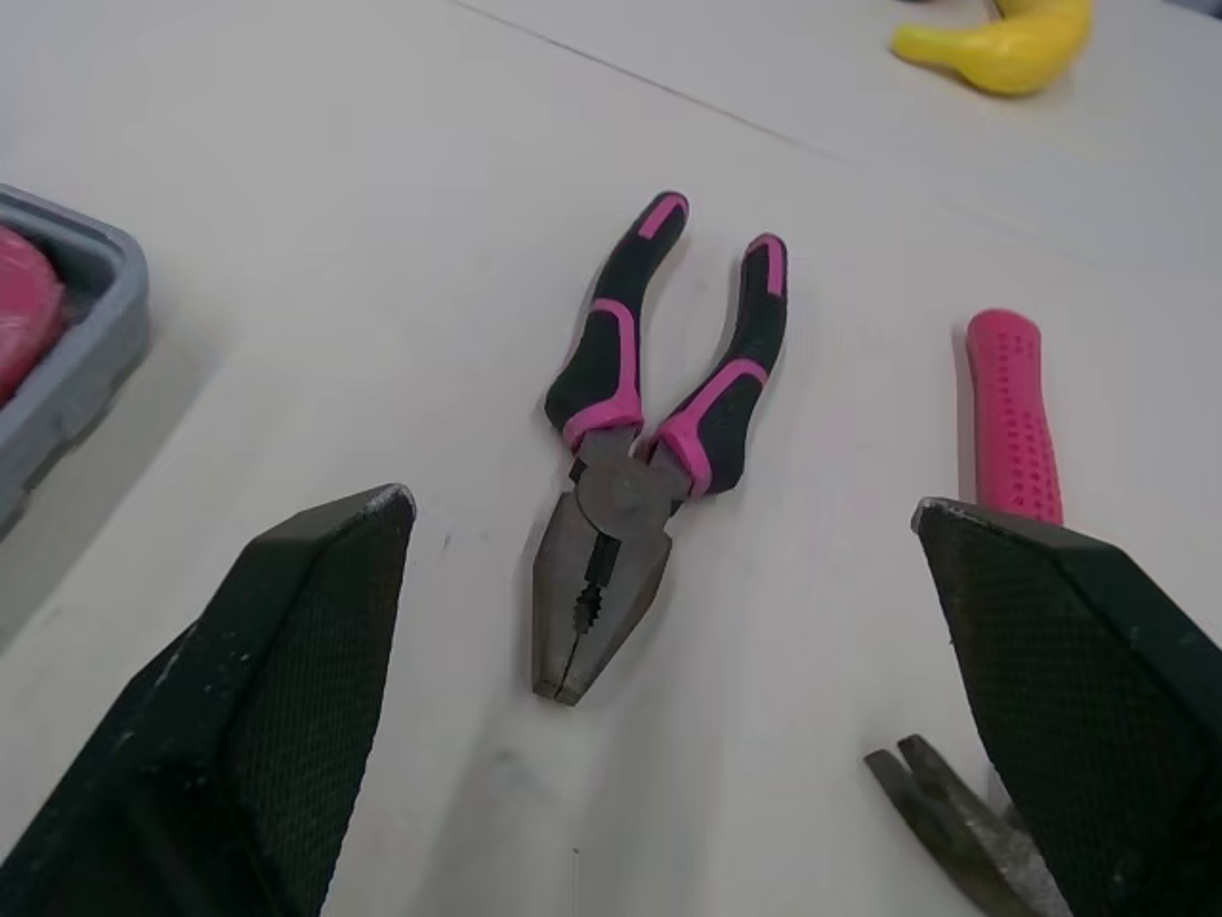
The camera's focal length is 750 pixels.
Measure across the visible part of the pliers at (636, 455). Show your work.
Actual size ≈ 4.4 cm
Edges: (549, 418), (719, 492)
Size in pixels = √((719 - 549)² + (492 - 418)²) = 185 px
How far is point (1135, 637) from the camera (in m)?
0.06
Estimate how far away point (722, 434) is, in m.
0.18
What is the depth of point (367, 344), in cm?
18.7
